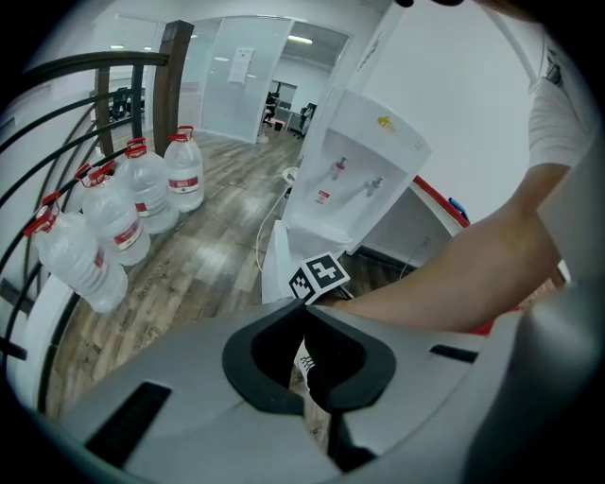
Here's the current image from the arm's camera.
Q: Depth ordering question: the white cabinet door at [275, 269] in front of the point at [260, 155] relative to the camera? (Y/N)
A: Y
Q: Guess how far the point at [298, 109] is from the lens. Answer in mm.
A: Maybe 3422 millimetres.
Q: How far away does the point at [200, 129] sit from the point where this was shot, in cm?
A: The camera is 198.6 centimetres from the point at [200, 129].
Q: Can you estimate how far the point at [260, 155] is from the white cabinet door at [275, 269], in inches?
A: About 82.2 inches, straight-line.
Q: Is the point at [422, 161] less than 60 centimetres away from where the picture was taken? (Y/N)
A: Y
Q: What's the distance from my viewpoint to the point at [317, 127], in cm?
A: Looks like 27.6 centimetres.
